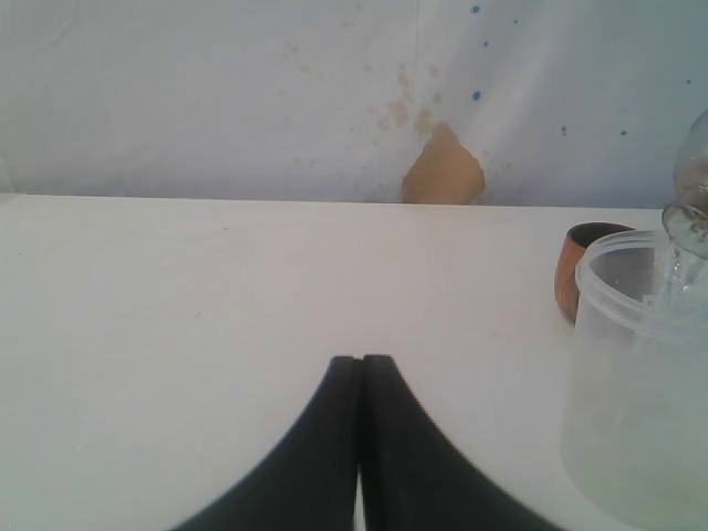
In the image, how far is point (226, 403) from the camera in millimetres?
385

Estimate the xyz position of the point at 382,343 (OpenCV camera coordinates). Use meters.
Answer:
(0.024, 0.084, 0.446)

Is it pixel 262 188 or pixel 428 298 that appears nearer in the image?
pixel 428 298

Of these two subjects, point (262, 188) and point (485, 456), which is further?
point (262, 188)

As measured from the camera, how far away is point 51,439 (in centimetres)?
35.6

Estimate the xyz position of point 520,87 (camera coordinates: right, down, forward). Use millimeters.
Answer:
(213, -195, 695)

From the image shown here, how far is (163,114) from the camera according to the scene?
740mm

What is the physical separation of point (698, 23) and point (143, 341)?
69.6 centimetres

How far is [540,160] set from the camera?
2.402 ft

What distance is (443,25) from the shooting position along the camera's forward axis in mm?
671

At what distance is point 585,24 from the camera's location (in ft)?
2.153

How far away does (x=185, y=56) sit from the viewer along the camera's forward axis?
2.308ft

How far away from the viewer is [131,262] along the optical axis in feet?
1.923

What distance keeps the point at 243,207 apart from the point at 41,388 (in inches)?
14.81

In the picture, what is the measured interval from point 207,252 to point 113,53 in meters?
0.310

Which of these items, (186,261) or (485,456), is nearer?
(485,456)

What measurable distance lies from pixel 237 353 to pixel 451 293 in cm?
20.8
